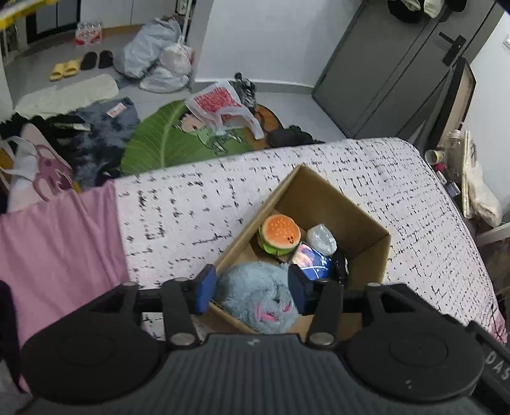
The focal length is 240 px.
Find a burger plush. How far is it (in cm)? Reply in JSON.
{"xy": [280, 235], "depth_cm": 28.2}
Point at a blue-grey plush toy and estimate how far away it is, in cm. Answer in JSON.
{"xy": [258, 297], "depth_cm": 19.9}
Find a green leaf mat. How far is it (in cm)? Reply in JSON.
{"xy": [178, 140], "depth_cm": 95.3}
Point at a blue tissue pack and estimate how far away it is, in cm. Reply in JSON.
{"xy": [311, 260], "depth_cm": 28.3}
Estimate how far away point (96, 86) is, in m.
0.98
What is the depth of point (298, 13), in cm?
93.7
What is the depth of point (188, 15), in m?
0.95
